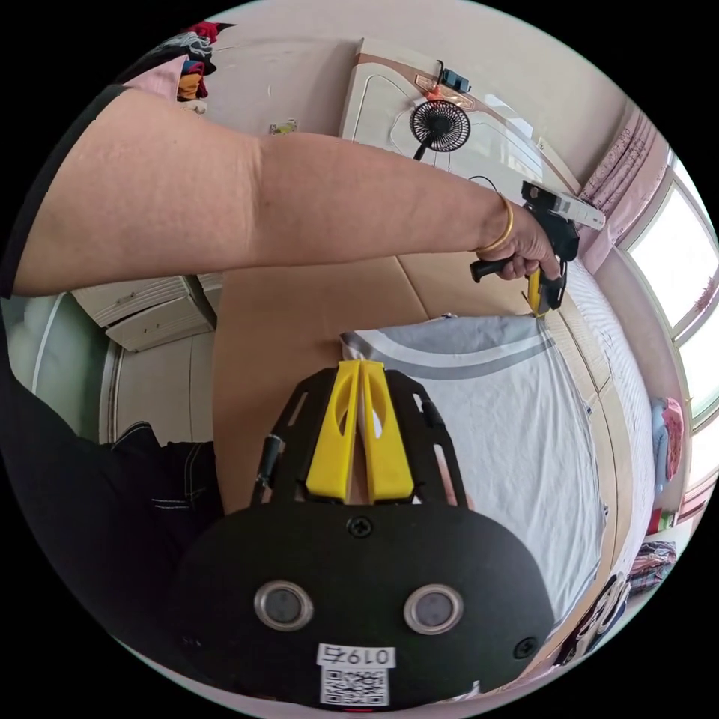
Quick check: how far is pixel 237,309 from pixel 243,325? Measure in cm.
about 3.3 cm
How far back from the lens is pixel 296,329? Measure in cm.
about 27.9 cm
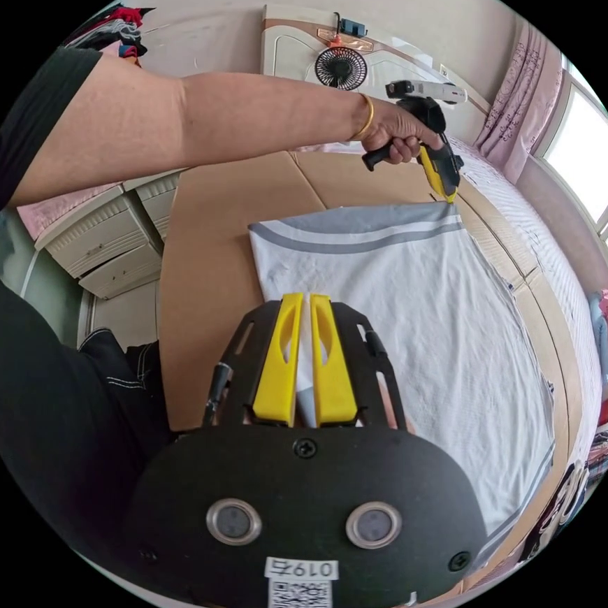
Quick check: how far is pixel 312,253 from pixel 182,336? Measure in cm.
about 22.7 cm
How far back from the lens is pixel 312,253? Measure in cm.
about 29.9 cm
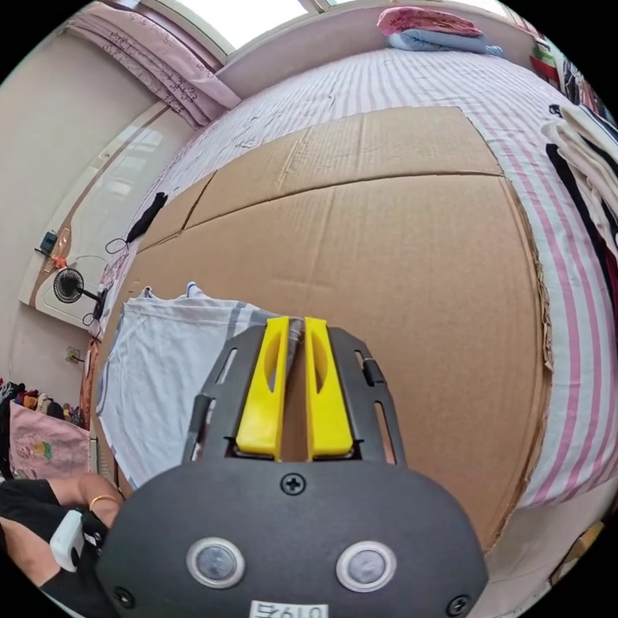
Quick check: how far is pixel 421,454 from pixel 328,163? Measure in cm.
about 48.4 cm
How far back from the lens is pixel 206,318? Measure in cm.
about 33.0 cm
